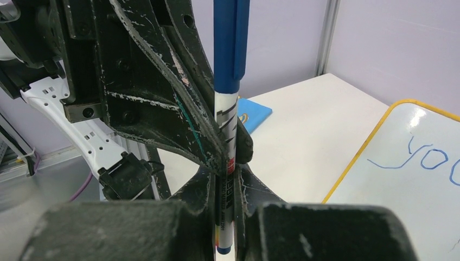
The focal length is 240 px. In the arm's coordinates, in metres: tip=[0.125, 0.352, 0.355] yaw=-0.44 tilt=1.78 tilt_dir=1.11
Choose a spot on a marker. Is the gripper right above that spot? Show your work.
Marker: pixel (235, 53)
Spot straight below the gripper: (226, 157)
Gap right in the picture ≈ 0.011 m
Gap up in the picture ≈ -0.020 m, ignoring height (the point only appears above the landing spot because of the viewpoint)
Picture right, in the arm's axes = (cos(yaw), sin(yaw)) = (cos(-0.44), sin(-0.44)) = (0.905, -0.426)
Picture up, in the arm's axes = (-sin(yaw), cos(yaw)) = (0.426, 0.905)
Move = gap right × picture right + gap up × picture up = 0.011 × (0.905, -0.426) + (-0.020) × (0.426, 0.905) = (0.001, -0.023) m
New position = tip + move = (0.125, 0.352) + (0.001, -0.023) = (0.126, 0.329) m
Length of the move = √(0.001² + (-0.023)²) = 0.023 m
Lined up (within 0.02 m)? 0.023 ≥ 0.02, so no
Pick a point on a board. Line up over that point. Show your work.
Board: pixel (400, 176)
Spot straight below the gripper: (226, 157)
Gap right in the picture ≈ 0.240 m
Gap up in the picture ≈ 0.116 m, ignoring height (the point only appears below the landing spot because of the viewpoint)
Picture right, in the arm's axes = (cos(yaw), sin(yaw)) = (cos(-0.44), sin(-0.44)) = (0.905, -0.426)
Picture up, in the arm's axes = (-sin(yaw), cos(yaw)) = (0.426, 0.905)
Move = gap right × picture right + gap up × picture up = 0.240 × (0.905, -0.426) + 0.116 × (0.426, 0.905) = (0.267, 0.003) m
New position = tip + move = (0.125, 0.352) + (0.267, 0.003) = (0.392, 0.355) m
Length of the move = √(0.267² + 0.003²) = 0.267 m
Already lined up (within 0.02 m)? 0.267 ≥ 0.02, so no
